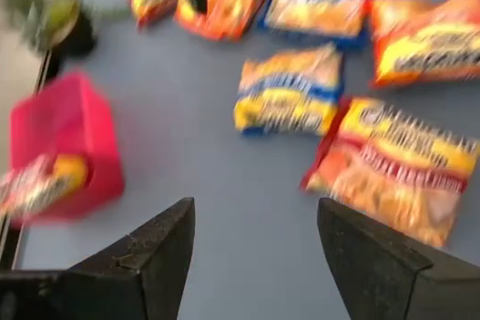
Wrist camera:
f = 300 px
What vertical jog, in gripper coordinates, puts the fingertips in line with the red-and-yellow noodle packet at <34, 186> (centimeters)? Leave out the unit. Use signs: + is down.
7.9
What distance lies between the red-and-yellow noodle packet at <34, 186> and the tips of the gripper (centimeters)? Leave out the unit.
30.0
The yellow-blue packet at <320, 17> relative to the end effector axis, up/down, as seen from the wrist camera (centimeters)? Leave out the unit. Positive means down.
-9.4
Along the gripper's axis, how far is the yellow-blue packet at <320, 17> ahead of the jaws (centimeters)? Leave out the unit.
29.2
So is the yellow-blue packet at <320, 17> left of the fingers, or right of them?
right
